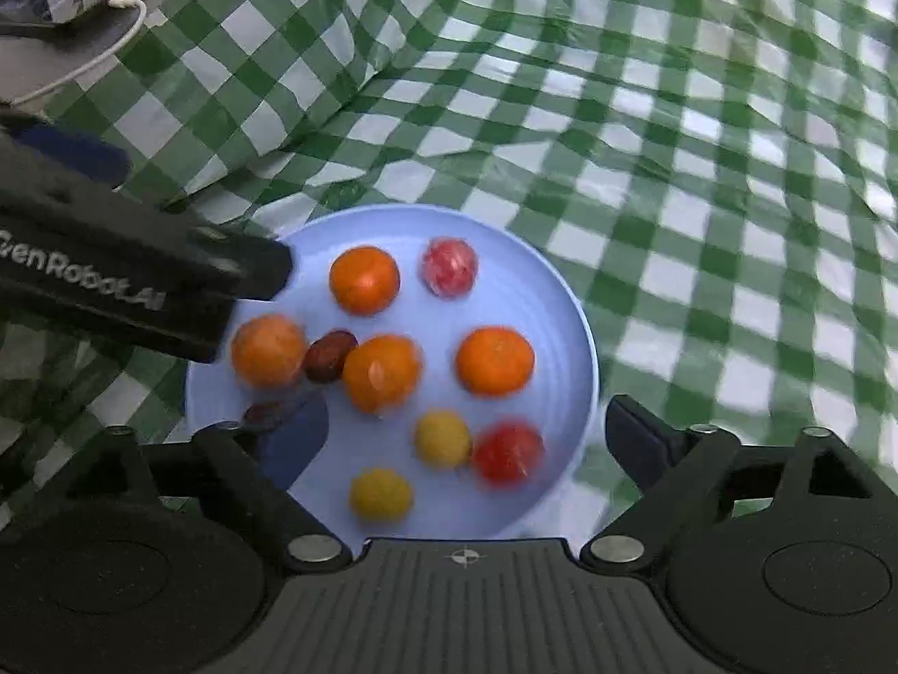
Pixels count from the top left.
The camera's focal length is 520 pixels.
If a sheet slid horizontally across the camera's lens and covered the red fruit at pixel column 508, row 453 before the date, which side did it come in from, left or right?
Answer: Right.
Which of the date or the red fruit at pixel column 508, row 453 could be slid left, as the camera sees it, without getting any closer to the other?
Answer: The date.
